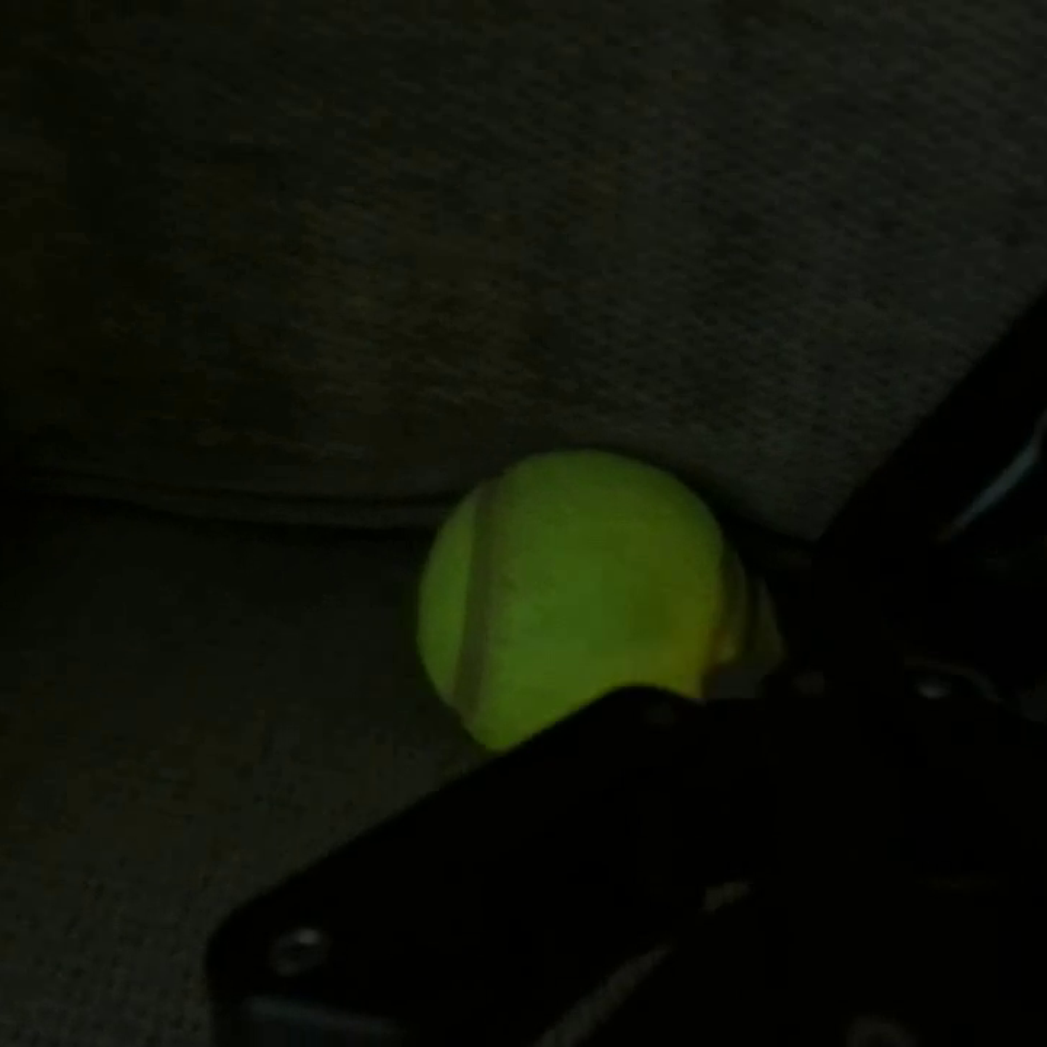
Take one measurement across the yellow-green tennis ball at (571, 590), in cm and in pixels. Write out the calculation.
True size ≈ 5.9 cm
Edge pixels: (416, 627), (736, 552)
Size in the image = sqrt((736 - 416)^2 + (627 - 552)^2) = 329 px
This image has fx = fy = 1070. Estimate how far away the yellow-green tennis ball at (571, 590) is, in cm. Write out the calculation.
Depth = focal length * true size / size in the image = 1070 * 5.9 / 329 = 19.2 cm
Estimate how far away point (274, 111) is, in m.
0.179
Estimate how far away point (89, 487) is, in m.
0.236
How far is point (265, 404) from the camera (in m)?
0.211
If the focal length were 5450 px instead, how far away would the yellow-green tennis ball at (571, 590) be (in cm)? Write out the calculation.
Depth = focal length * true size / size in the image = 5450 * 5.9 / 329 = 97.7 cm
